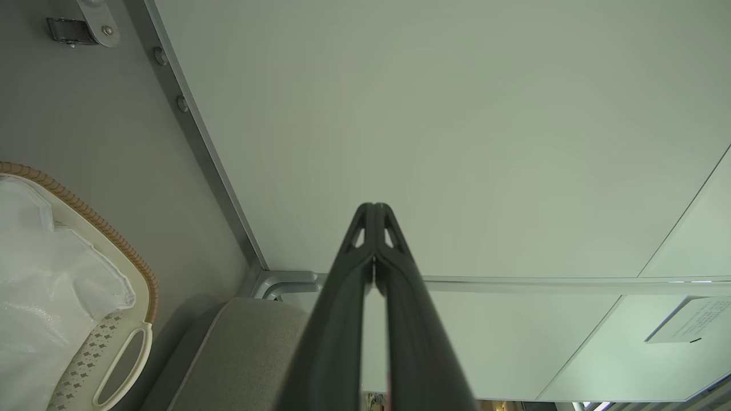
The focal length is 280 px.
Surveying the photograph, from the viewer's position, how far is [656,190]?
586 millimetres

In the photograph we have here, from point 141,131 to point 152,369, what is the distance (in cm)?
48.8

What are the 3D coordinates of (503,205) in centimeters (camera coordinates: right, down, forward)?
(32.3, 2.4, 65.7)

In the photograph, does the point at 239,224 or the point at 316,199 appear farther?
the point at 239,224

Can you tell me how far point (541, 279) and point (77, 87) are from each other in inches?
43.84

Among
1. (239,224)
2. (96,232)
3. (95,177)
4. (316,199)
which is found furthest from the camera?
(239,224)

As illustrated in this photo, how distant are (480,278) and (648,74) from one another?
60.0 cm

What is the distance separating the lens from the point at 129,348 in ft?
1.209

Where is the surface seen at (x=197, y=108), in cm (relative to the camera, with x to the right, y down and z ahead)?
(-36.2, -18.6, 58.7)

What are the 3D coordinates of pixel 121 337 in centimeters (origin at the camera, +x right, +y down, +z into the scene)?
(-35.0, 20.4, 37.7)

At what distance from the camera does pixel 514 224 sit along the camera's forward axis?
27.12 inches

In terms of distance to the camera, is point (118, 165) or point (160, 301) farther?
point (160, 301)

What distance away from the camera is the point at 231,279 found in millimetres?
834

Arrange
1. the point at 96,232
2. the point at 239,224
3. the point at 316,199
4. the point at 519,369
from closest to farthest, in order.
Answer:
1. the point at 96,232
2. the point at 316,199
3. the point at 239,224
4. the point at 519,369

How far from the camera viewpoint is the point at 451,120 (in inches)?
21.72

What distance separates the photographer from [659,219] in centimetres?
63.2

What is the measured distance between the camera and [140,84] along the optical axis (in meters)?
0.537

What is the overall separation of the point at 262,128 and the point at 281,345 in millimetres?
456

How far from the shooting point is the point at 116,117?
1.595ft

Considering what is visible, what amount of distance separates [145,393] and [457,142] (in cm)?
81.0

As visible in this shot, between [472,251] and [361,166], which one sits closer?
[361,166]

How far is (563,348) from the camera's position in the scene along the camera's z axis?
3.135 feet

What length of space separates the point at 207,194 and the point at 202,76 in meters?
0.317
